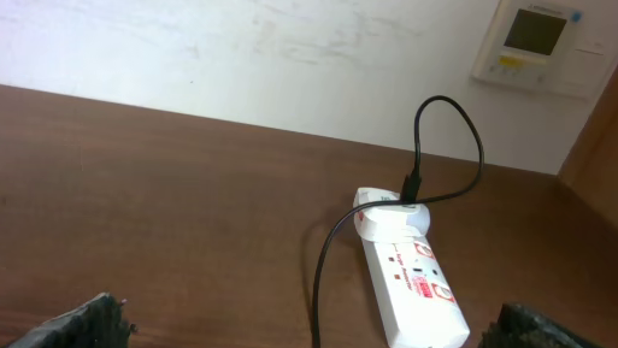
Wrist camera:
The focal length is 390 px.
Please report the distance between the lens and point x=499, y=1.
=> ~56.7 cm
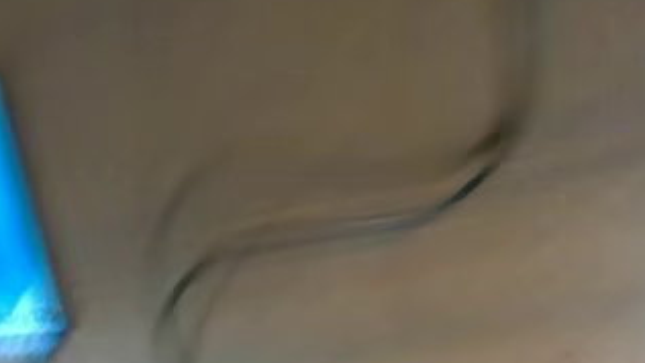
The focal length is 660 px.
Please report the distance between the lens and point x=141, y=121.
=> ~36.9 cm
